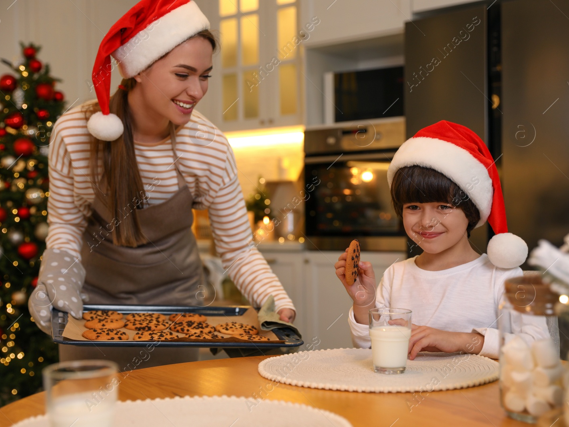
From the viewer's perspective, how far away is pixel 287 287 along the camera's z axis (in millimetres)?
3483

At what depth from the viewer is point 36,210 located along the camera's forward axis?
2.87 m

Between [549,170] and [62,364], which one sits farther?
[549,170]

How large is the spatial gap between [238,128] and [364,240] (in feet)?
4.42

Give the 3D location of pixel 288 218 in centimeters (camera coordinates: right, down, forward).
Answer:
(3, 3, 390)

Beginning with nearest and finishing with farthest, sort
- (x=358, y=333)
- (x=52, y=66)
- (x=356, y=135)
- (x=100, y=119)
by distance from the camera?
1. (x=358, y=333)
2. (x=100, y=119)
3. (x=356, y=135)
4. (x=52, y=66)

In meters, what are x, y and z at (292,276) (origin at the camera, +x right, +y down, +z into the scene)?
(0.05, 0.39, 3.46)

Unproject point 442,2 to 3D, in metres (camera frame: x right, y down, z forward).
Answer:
(0.80, -1.07, 2.83)

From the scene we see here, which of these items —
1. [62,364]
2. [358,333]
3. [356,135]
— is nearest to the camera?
[62,364]

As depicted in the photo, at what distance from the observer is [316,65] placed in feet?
11.6

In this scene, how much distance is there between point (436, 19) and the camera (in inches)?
109

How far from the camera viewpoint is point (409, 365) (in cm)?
94

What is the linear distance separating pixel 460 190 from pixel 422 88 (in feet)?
5.55

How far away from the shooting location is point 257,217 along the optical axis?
3896mm

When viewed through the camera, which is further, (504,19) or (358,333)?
(504,19)

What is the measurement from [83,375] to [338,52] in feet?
11.0

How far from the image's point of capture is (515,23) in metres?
2.52

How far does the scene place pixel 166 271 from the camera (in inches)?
65.6

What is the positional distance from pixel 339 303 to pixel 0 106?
212cm

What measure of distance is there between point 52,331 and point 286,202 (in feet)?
9.42

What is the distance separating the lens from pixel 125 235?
1.56 m

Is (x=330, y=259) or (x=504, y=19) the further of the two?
(x=330, y=259)

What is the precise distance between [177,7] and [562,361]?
1353 millimetres
